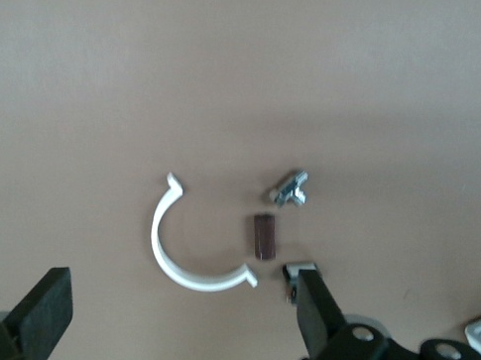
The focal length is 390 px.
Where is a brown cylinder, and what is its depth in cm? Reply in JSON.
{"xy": [263, 220], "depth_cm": 53.2}
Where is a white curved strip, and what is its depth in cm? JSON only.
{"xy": [192, 282], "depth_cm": 54.4}
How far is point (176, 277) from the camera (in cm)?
53.9
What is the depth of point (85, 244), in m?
0.545
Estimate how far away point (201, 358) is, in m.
0.586
